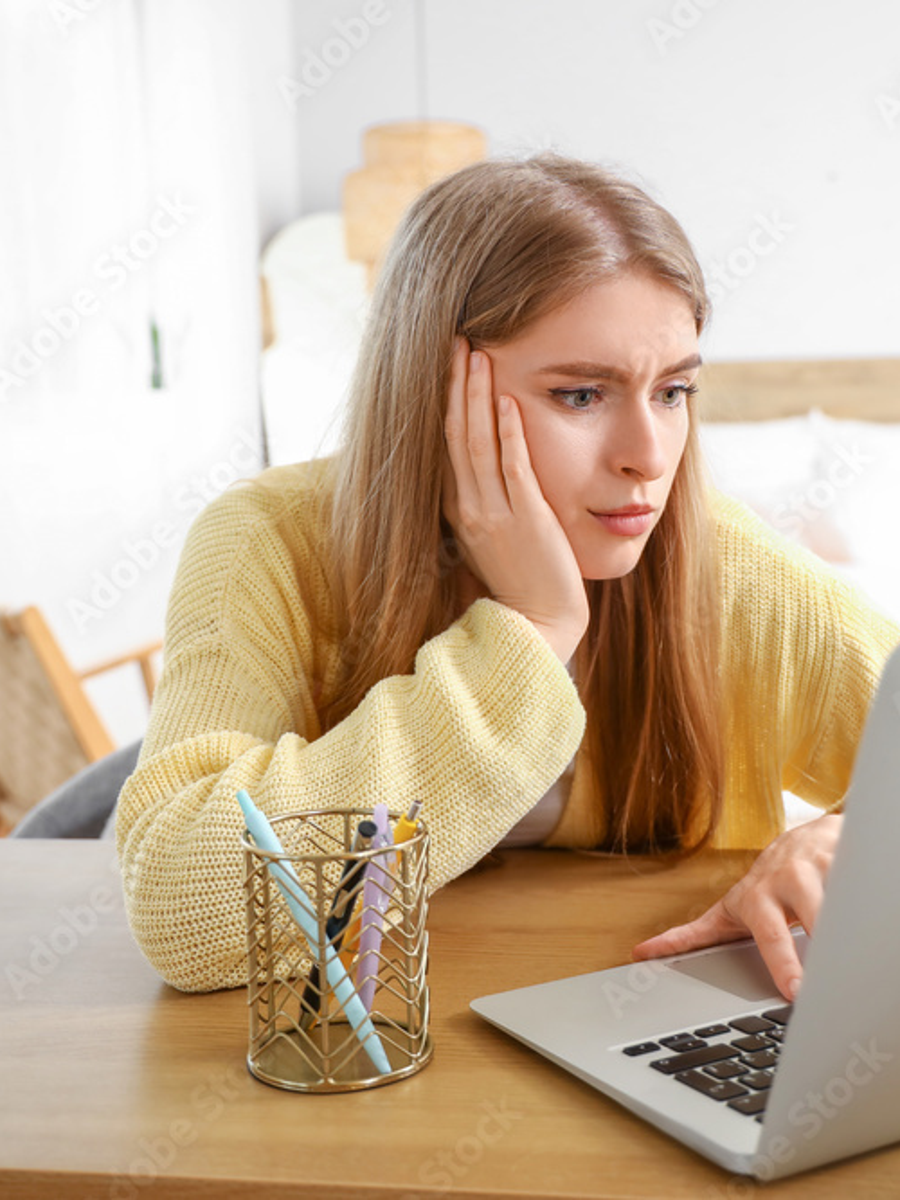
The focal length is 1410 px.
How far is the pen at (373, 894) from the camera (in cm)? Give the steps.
Edge pixels: (386, 805), (364, 1007)
Actual size across the view ≈ 9.5 cm
Size in the image = √((386 − 364)² + (1007 − 805)²) = 203 px
Depth = focal length × actual size / size in the image = 1410 × 9.5 / 203 = 66.0 cm
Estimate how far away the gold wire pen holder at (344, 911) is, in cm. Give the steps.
Edge pixels: (335, 809), (335, 1091)
Actual size across the view ≈ 13.3 cm
Size in the image = 1091 − 809 = 282 px
Depth = focal length × actual size / size in the image = 1410 × 13.3 / 282 = 66.5 cm
